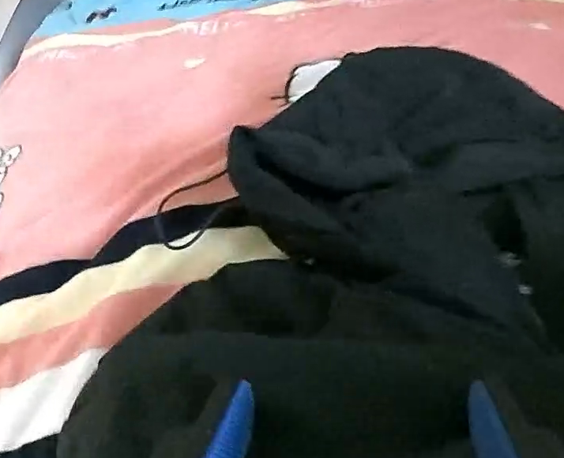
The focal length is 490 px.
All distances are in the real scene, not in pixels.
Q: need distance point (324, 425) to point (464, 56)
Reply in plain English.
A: I'd say 40.2 centimetres.
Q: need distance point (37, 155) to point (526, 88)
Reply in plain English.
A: I'd say 52.8 centimetres.
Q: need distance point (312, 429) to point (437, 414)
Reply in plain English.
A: I'd say 3.4 centimetres.
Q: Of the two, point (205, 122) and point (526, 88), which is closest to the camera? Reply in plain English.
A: Point (526, 88) is closer.
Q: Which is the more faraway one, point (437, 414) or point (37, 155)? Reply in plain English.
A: Farther: point (37, 155)
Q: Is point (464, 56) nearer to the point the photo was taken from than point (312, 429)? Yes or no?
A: no
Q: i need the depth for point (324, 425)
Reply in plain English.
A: Looks like 12.1 centimetres.
